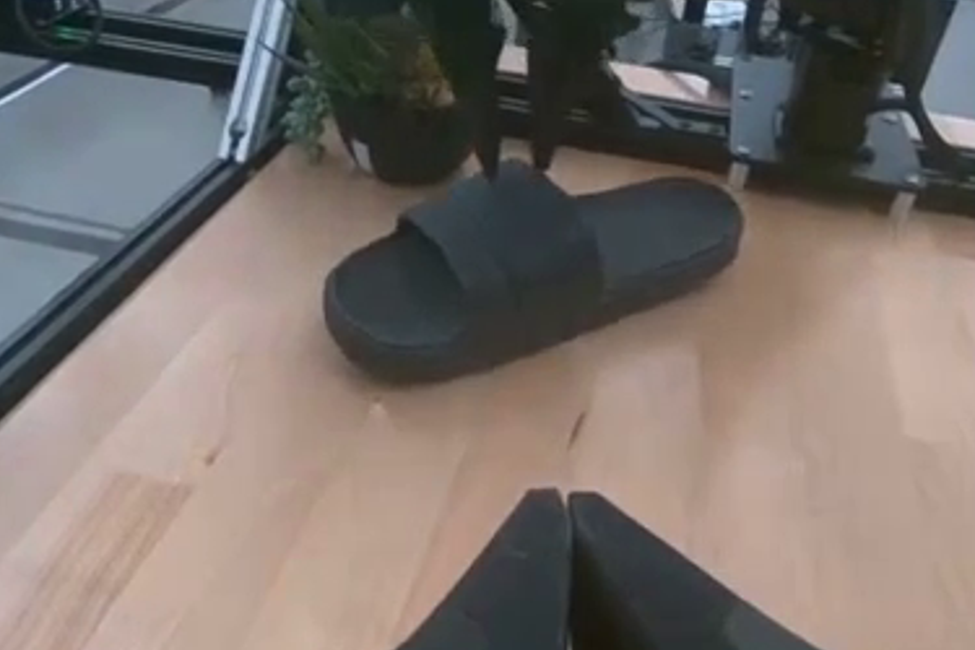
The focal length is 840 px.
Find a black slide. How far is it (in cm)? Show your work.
Location: (513, 263)
Endpoints: (498, 177), (563, 342)
Span in pixels = sqrt((563 - 498)**2 + (342 - 177)**2) = 177 px
Actual span ~ 8.4 cm
Distance from the camera = focal length * actual span / span in pixels = 840 * 8.4 / 177 = 39.9 cm
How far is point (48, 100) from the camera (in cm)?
264.8
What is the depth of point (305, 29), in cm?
47.7
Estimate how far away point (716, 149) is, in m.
0.564
